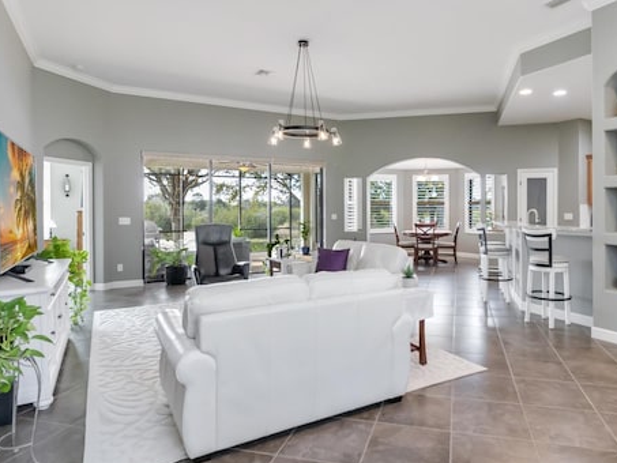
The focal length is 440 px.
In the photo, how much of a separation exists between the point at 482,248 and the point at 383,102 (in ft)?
11.6

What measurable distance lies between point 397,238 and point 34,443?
30.2 ft

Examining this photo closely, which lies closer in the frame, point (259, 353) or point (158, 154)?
point (259, 353)

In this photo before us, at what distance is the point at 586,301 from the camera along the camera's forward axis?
15.3 feet

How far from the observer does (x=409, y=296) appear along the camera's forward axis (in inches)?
134

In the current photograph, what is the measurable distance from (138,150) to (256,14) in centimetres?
402

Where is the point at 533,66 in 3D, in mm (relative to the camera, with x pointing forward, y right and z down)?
(5121, 2742, -2017)

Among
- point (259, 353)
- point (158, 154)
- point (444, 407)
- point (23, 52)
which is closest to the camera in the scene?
point (259, 353)

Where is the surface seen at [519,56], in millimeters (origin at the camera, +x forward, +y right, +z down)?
(5344, 2681, -2219)

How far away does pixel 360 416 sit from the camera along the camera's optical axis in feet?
9.27

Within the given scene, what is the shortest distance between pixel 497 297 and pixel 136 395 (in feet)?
16.6

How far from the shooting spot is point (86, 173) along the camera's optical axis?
7.48m

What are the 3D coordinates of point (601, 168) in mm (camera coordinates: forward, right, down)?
(4029, 2844, -614)

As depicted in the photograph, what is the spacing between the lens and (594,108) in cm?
406

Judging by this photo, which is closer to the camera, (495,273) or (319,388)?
(319,388)

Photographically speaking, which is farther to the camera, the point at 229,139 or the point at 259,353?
the point at 229,139

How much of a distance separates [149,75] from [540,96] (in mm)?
5774

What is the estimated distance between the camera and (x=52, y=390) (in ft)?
11.1

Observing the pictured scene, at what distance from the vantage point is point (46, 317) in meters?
3.29

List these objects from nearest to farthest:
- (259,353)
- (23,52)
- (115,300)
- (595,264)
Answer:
(259,353), (595,264), (23,52), (115,300)

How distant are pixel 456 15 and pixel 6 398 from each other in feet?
16.1

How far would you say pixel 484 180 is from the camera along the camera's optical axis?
10.4m

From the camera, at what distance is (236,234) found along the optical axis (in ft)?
27.3
